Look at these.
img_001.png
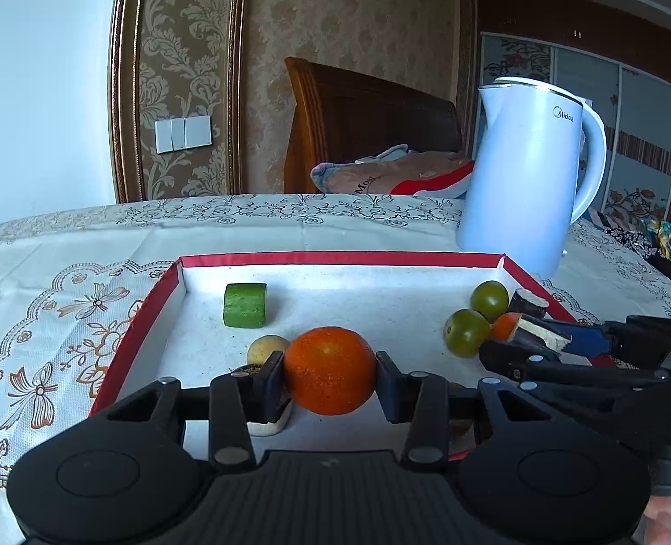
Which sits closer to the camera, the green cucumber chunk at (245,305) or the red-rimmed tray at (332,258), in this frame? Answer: The green cucumber chunk is closest.
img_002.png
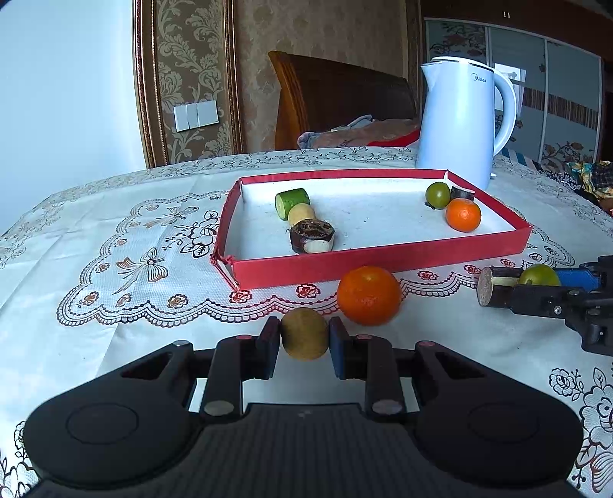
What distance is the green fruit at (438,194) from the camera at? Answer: Depth: 328mm.
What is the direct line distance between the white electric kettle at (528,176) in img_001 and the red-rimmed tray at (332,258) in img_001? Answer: ~239mm
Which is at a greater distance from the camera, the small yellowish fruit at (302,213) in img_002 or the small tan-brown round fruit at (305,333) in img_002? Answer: the small yellowish fruit
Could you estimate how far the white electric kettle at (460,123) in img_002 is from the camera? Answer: The camera is 387mm from the white electric kettle at (460,123) in img_002.
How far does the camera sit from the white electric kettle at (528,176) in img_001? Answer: It's 311mm away.
